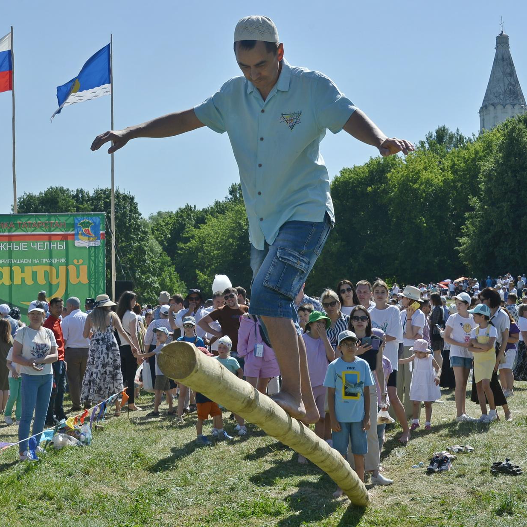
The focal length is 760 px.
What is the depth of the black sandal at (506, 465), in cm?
883.6
